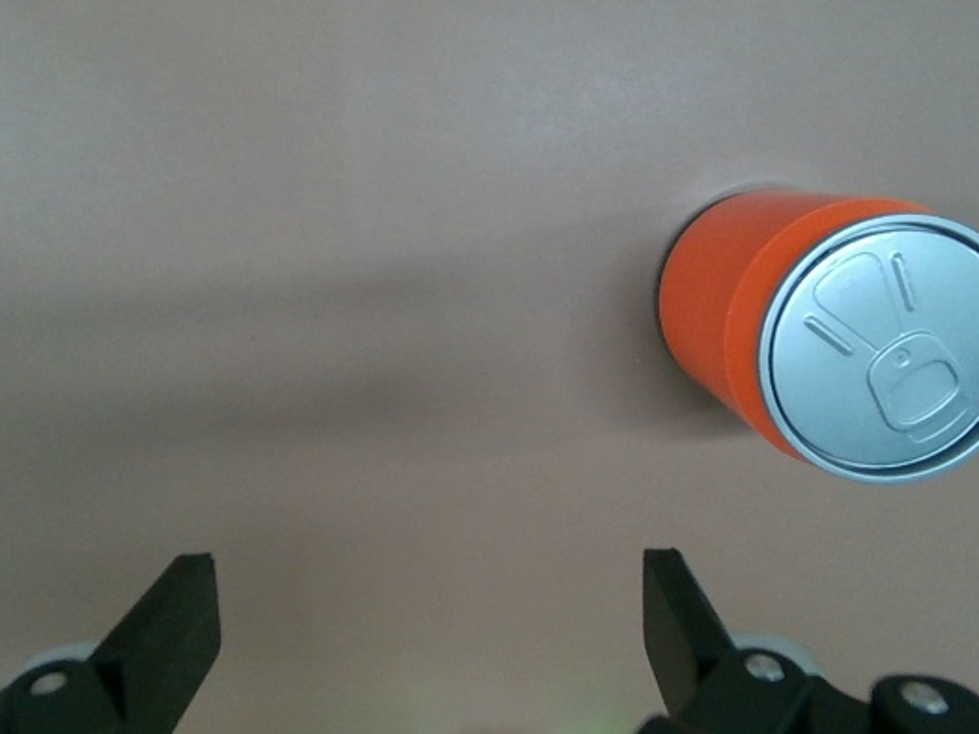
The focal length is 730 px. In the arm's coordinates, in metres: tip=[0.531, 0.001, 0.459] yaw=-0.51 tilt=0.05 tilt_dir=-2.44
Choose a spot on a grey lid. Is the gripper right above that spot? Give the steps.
Grey lid: pixel (899, 331)
Going straight down, the gripper lands at: (470, 281)
Offset right in the image ≈ 0.259 m
Offset up in the image ≈ -0.006 m
Image right, in the arm's axes = (cos(yaw), sin(yaw)) = (cos(-0.51), sin(-0.51)) = (0.873, -0.488)
Image up, in the arm's axes = (-sin(yaw), cos(yaw)) = (0.488, 0.873)
Move = offset right × image right + offset up × image up = 0.259 × (0.873, -0.488) + (-0.006) × (0.488, 0.873) = (0.223, -0.132) m
Target = tip + move = (0.531, 0.001) + (0.223, -0.132) = (0.754, -0.131) m
Length of the move = √(0.223² + (-0.132)²) = 0.259 m
Lined up (within 0.02 m)? 0.259 ≥ 0.02, so no
